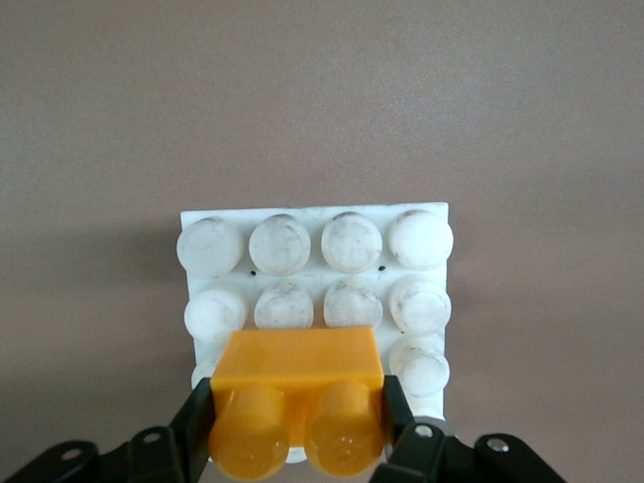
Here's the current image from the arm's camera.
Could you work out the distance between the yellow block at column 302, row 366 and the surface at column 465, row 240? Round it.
10 cm.
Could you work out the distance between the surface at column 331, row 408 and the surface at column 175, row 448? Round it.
5 cm.
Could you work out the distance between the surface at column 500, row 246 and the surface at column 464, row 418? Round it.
10 cm.
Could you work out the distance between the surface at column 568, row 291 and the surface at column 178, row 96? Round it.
22 cm.
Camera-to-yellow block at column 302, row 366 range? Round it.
14 cm.
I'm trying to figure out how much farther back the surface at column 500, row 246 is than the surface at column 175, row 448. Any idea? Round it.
8 cm.
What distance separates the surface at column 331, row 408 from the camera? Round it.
13 cm.
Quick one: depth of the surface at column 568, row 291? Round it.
20 cm.
